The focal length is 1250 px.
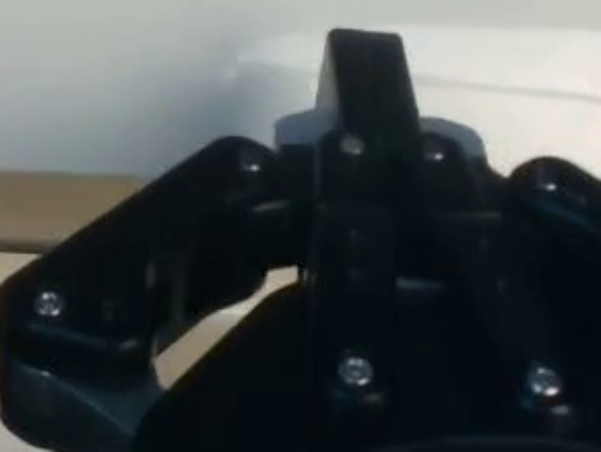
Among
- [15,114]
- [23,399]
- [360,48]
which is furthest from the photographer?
[15,114]

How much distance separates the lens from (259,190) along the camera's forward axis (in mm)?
180

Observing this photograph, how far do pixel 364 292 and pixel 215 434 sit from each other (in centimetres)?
2.4

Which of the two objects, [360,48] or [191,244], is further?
[360,48]

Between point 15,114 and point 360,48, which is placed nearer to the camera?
point 360,48

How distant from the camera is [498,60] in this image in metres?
0.307

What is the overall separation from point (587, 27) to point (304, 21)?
0.070 m

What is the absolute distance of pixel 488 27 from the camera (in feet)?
1.004

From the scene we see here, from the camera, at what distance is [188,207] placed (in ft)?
0.569

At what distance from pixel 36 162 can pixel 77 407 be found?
0.133 meters

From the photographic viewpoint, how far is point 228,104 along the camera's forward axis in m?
0.290

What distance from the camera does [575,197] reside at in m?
0.183

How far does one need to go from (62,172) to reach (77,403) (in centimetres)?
13.4

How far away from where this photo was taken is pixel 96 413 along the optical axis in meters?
0.154

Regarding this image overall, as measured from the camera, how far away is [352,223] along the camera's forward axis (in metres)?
0.158

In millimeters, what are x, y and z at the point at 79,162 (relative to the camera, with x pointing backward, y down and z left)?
(-281, -15, 50)

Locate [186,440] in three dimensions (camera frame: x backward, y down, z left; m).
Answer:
(-0.139, 0.024, 0.013)

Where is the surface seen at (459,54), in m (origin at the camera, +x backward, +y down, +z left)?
(-0.304, -0.040, -0.037)

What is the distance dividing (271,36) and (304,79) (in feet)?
0.042

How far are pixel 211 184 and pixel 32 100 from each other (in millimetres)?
112

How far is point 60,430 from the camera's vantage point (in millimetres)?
158

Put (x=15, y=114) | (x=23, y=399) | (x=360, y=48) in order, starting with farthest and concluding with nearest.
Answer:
(x=15, y=114) → (x=360, y=48) → (x=23, y=399)
